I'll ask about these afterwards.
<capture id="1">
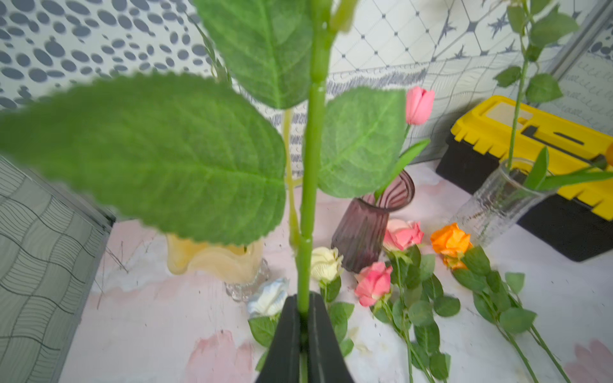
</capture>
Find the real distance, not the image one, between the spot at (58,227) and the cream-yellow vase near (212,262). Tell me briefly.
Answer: 44 cm or so.
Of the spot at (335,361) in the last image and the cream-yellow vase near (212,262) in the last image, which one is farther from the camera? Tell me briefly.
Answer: Looks like the cream-yellow vase near (212,262) in the last image.
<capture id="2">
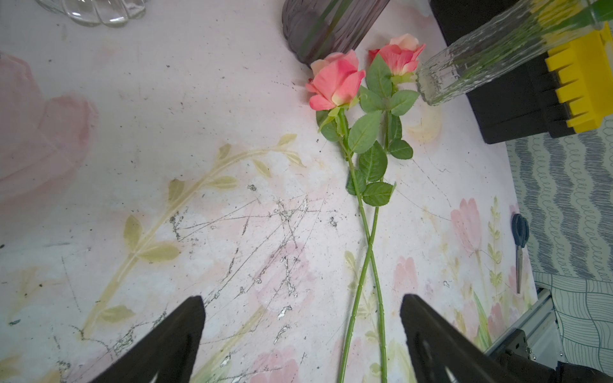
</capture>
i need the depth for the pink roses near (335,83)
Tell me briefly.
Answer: Looks like 24 cm.
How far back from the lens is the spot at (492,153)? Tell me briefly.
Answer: Close to 51 cm.
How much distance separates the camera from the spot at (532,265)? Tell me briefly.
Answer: 59 cm from the camera.
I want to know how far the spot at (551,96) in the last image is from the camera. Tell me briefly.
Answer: It's about 37 cm away.
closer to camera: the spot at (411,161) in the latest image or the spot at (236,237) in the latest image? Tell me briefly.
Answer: The spot at (236,237) in the latest image is the nearer one.
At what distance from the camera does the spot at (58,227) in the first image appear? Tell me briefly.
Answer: I'd estimate 44 cm.
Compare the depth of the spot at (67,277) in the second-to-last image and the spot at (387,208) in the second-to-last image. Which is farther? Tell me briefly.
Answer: the spot at (67,277) in the second-to-last image
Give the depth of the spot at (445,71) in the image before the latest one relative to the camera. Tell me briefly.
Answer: Close to 50 cm.
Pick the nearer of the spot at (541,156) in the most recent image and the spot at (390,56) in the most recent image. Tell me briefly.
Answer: Looks like the spot at (390,56) in the most recent image.
